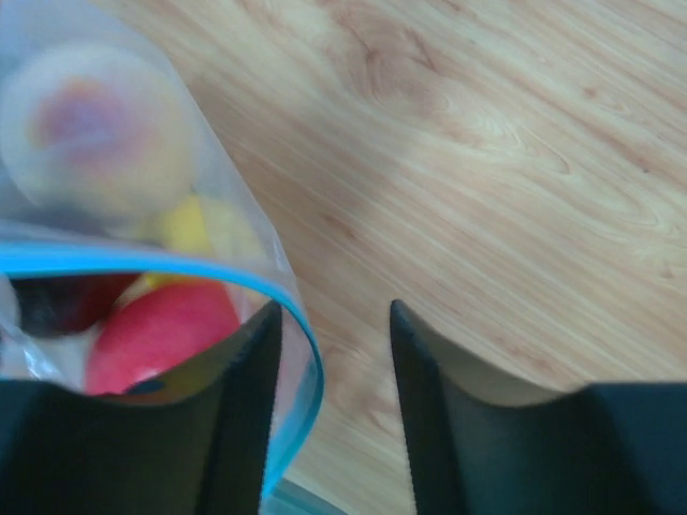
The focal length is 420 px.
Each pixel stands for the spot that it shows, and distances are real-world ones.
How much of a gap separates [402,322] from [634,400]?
0.09 meters

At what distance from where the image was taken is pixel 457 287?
26.3 centimetres

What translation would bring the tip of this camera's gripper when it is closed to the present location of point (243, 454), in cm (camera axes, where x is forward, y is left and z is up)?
(-5.7, 2.0, -2.4)

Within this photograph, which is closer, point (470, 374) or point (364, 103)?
point (470, 374)

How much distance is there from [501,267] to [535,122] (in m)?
0.10

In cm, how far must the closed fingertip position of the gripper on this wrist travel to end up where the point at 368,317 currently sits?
11.9

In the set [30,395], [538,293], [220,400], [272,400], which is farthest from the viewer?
[538,293]

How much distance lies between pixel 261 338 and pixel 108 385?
73 millimetres

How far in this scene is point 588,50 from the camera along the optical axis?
0.872 ft

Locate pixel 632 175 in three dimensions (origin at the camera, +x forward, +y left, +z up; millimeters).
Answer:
(260, -186, 51)

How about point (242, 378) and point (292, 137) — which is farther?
point (292, 137)

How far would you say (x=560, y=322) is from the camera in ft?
0.84

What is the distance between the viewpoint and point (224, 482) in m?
0.08

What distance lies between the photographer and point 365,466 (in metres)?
0.26

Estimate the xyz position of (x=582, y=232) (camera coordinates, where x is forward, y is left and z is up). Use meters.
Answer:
(0.260, -0.153, 0.015)

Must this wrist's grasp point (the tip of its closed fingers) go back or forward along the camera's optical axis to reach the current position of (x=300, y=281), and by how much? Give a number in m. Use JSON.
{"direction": "forward", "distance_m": 0.120}

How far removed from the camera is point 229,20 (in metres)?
0.28

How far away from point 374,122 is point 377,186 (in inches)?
1.66

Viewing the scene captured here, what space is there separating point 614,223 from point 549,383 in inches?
4.27

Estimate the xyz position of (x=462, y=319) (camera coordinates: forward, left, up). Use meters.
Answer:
(0.261, -0.078, -0.040)

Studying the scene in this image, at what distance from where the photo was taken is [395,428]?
260 mm

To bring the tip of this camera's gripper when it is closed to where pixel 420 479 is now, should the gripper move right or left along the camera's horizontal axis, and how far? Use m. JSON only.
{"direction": "right", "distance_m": 0.021}

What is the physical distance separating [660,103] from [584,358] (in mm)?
169

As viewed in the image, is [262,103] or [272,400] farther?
[262,103]

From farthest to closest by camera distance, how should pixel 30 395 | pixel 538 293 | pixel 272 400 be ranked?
pixel 538 293
pixel 272 400
pixel 30 395

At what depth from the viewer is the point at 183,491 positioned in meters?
0.06

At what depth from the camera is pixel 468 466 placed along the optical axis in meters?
0.06
